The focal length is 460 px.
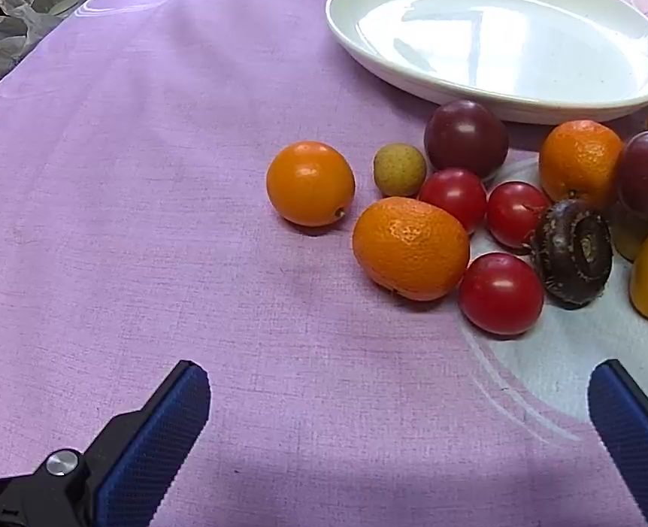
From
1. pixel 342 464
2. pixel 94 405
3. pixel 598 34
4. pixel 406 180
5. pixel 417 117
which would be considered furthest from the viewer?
pixel 598 34

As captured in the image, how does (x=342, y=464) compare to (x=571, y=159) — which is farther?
(x=571, y=159)

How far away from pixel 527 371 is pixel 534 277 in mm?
36

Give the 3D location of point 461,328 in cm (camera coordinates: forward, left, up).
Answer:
(17.2, -5.2, -2.5)

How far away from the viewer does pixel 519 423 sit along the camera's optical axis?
14.7cm

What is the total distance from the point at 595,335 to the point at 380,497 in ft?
0.34

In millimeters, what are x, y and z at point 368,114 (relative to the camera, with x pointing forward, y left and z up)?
(254, -24, 85)

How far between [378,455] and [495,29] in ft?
1.01

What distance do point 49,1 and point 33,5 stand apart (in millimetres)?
66

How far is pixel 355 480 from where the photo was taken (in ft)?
0.47

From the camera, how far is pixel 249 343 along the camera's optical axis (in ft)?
0.58

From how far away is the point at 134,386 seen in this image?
17.2 centimetres

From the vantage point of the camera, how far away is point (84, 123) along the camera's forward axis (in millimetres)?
277

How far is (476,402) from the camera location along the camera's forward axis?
0.505 feet

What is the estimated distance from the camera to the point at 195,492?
0.14 metres

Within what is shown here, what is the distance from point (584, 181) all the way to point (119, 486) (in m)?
0.20

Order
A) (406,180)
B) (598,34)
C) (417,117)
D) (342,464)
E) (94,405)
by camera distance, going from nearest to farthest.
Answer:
(342,464) < (94,405) < (406,180) < (417,117) < (598,34)

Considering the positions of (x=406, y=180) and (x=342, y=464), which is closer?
(x=342, y=464)

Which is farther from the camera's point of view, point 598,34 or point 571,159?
point 598,34

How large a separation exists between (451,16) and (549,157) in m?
0.19

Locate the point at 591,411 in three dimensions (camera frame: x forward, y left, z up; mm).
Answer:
(102, -68, -40)

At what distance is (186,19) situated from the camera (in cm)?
35.2

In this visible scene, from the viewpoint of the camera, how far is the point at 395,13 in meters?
0.32
